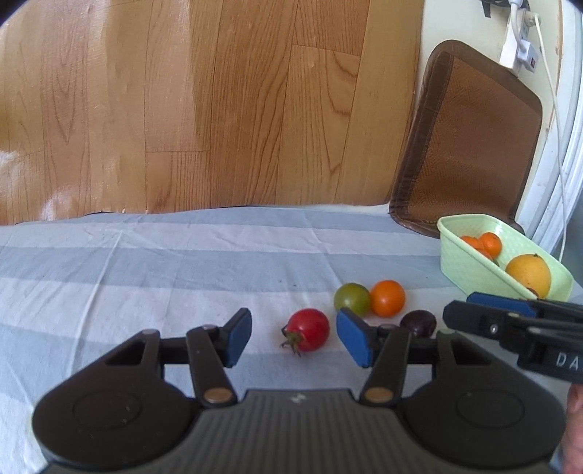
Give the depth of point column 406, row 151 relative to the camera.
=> 36.1 cm
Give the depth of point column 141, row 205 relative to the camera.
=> 31.7 cm
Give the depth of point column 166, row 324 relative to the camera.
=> 17.2 cm
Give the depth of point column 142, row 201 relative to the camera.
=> 31.7 cm
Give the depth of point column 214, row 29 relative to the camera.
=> 22.8 cm
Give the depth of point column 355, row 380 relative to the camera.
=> 15.7 cm
